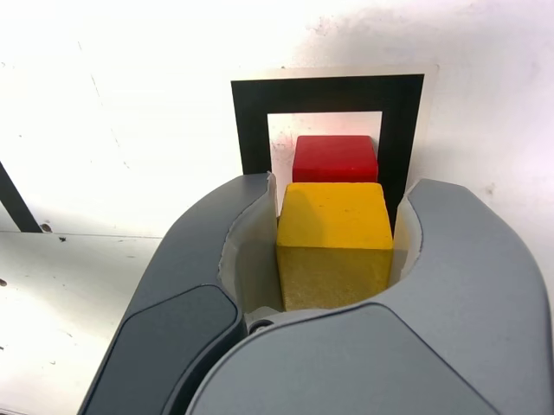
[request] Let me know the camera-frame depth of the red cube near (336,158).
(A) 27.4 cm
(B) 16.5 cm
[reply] B
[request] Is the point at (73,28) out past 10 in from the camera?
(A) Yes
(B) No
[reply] B
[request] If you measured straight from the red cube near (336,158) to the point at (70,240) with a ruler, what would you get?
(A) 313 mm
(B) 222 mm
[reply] B
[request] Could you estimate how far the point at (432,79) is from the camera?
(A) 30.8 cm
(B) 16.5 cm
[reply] B
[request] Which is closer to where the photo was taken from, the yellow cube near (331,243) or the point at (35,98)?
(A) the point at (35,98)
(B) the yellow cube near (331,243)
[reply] B
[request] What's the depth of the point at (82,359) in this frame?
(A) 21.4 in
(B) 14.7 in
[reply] B
